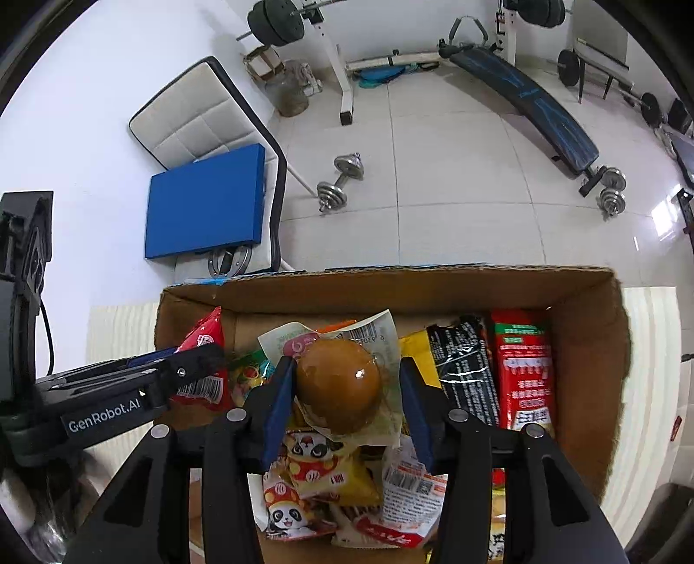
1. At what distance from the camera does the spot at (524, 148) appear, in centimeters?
Maybe 94.9 cm.
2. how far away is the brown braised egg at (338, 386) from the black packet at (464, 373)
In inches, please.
Around 4.4 in, point to point.
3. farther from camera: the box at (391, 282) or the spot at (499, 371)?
Farther: the spot at (499, 371)
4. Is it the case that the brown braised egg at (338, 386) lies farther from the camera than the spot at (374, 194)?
No
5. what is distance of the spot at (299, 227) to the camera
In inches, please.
Looks like 45.3 in.
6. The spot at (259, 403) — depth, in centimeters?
Approximately 8.3 cm.
